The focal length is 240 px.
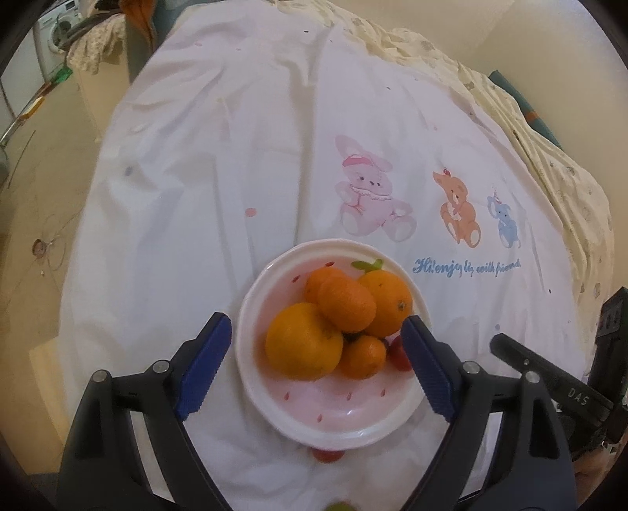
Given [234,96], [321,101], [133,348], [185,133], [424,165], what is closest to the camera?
[133,348]

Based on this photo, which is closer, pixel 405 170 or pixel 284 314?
pixel 284 314

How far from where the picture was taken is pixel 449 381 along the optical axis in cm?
6.5

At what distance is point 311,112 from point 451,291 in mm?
304

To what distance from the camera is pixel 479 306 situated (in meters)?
0.283

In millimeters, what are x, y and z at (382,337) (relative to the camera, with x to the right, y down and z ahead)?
(61, 78, 207)

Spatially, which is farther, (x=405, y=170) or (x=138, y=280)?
(x=405, y=170)

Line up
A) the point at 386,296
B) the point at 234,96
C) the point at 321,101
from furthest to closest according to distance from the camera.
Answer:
the point at 321,101
the point at 234,96
the point at 386,296

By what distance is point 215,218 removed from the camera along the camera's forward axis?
0.206 m

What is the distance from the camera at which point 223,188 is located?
8.60 inches

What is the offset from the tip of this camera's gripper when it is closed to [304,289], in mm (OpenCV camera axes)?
(-10, -1, 89)

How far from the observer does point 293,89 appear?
1.011ft

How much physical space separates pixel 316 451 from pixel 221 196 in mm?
249

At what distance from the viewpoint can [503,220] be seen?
379 millimetres

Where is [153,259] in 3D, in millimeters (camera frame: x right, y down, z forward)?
(-132, 6, 165)

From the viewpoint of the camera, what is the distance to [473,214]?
35.1 cm

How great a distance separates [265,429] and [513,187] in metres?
0.727

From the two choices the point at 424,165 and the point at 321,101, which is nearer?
the point at 321,101

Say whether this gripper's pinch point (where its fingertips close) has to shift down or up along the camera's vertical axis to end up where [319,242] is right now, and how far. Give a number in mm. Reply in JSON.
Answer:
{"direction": "up", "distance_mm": 44}

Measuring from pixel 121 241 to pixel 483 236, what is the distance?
484mm

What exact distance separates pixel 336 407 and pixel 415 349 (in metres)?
0.139

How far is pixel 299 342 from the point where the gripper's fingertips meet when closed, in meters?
0.038

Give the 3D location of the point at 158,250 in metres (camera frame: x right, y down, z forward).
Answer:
(-0.129, -0.001, 0.169)

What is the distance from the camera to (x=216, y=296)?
185 millimetres

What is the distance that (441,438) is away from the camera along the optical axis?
189 millimetres

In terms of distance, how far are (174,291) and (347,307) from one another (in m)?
0.134

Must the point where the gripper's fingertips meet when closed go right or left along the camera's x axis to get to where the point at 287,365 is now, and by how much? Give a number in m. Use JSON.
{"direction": "left", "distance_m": 0.019}
